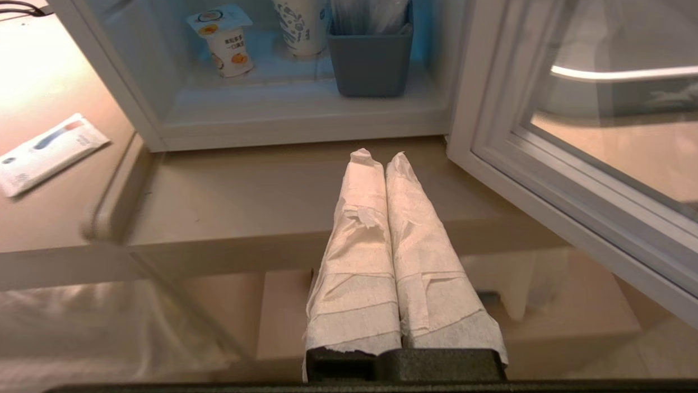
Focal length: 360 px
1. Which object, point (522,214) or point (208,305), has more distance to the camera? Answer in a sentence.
Point (208,305) sits farther back.
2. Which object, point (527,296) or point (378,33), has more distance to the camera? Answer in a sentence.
Point (527,296) sits farther back.
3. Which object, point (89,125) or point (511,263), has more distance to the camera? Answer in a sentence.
Point (511,263) sits farther back.
